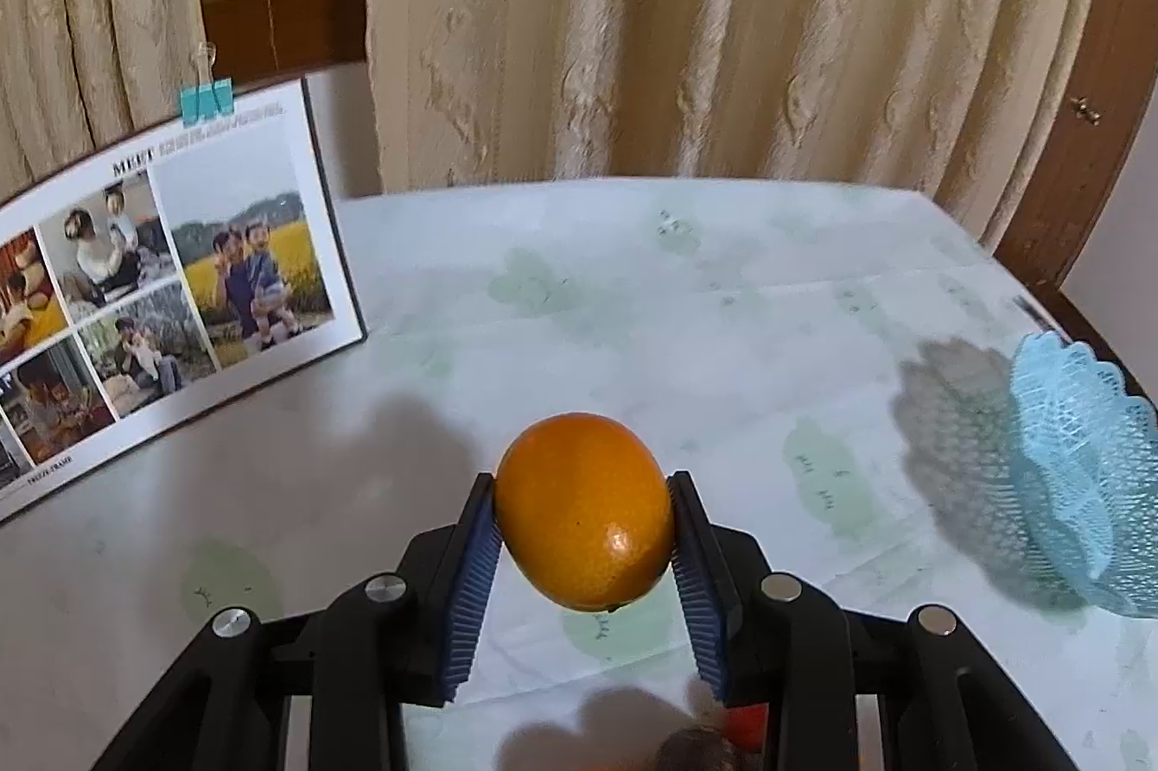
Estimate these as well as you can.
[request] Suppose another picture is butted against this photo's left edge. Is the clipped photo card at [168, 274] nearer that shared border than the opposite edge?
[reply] yes
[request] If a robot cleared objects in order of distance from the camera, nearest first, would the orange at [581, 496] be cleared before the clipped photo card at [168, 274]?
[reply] yes
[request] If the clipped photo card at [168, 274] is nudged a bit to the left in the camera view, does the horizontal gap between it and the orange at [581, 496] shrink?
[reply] no
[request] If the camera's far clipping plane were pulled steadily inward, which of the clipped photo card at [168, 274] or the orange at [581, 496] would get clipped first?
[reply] the clipped photo card
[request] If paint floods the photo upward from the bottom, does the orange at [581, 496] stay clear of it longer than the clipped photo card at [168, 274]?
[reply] no
